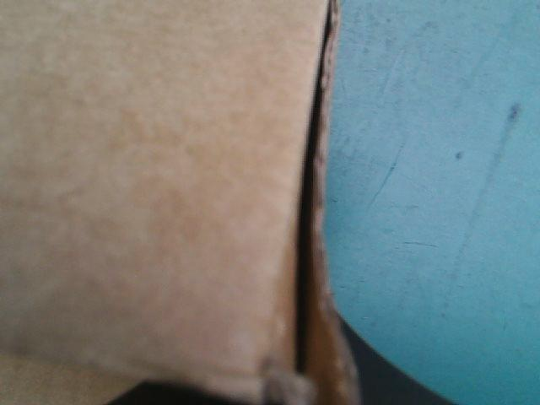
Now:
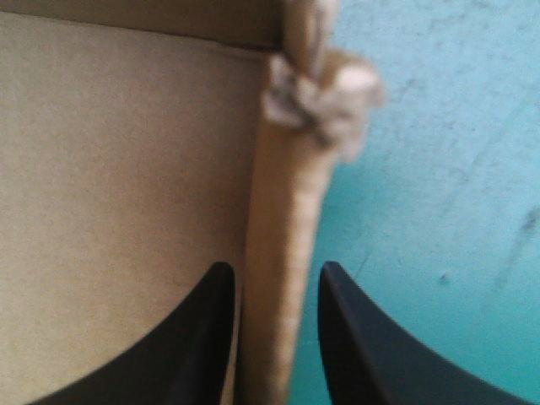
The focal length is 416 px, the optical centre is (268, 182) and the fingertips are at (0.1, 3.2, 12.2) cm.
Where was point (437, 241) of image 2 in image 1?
[452, 129]
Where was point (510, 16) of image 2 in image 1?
out of view
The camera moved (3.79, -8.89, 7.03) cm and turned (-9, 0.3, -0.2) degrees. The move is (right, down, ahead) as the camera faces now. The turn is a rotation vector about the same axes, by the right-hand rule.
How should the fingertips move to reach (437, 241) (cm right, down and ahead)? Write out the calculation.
In image 1: (452, 129)
Lens distortion: small
Without the rotation = (452, 129) rotated by (9, -0.3, 0.2) degrees = (456, 62)
Disparity in y = 62 − 241 = -179 px
Pixels from centre = 62 − 182 = -120 px
Depth = (focal length × move down − pixels from centre × move ahead) ÷ disparity = (416 × (-8.89) − (-120) × 7.03) ÷ (-179) = (-3698.24 − (-843.6)) ÷ (-179) = -2854.64 ÷ (-179) = 15.9 cm
Right of the camera = (x − centre x) × depth ÷ focal length = (437 − 268) × 15.9 ÷ 416 = 6.5 cm
Down from the camera = (y − centre y) × depth ÷ focal length = (241 − 182) × 15.9 ÷ 416 = 2.3 cm
Offset = (right, down, depth) − fingertips = (6.5, 2.3, 15.9) − (0.1, 3.2, 12.2) = (6.4, -0.9, 3.7) cm
Between the fingers? no
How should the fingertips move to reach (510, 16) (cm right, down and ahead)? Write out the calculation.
In image 1: out of view, so can't triangulate
Estimated depth ≈ 13.6 cm
Right of the camera = (x − centre x) × depth ÷ focal length = (510 − 268) × 13.6 ÷ 416 = 7.9 cm
Down from the camera = (y − centre y) × depth ÷ focal length = (16 − 182) × 13.6 ÷ 416 = -5.4 cm
Offset = (right, down, depth) − fingertips = (7.9, -5.4, 13.6) − (0.1, 3.2, 12.2) = (7.8, -8.6, 1.4) cm
Between the fingers? no
